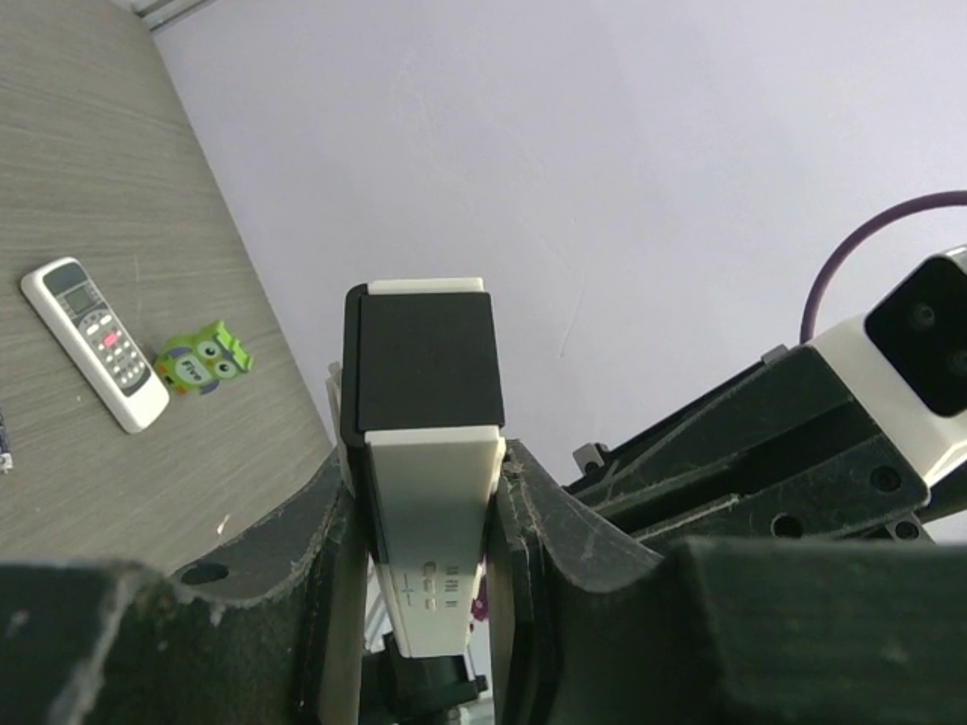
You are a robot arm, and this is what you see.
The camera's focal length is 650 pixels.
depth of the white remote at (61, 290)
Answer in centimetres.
46 centimetres
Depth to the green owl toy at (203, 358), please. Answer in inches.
21 inches
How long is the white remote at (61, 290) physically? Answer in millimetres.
133 millimetres
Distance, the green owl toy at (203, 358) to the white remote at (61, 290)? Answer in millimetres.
121 millimetres
